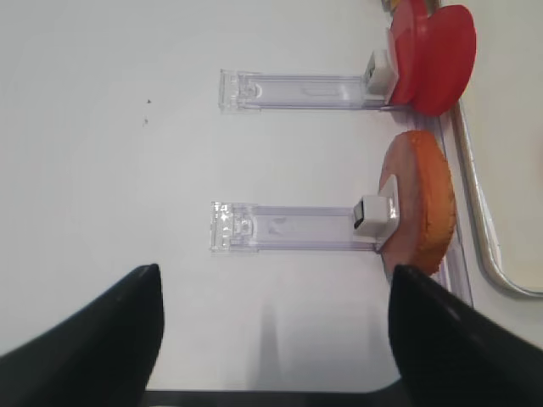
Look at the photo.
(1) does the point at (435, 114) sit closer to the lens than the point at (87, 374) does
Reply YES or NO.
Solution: NO.
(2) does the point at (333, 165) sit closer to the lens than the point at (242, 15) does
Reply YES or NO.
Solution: YES.
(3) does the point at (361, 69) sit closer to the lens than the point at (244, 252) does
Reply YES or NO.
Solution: NO.
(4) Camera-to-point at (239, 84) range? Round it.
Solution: 0.38 m.
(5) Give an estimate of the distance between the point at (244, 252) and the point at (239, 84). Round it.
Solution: 0.16 m.
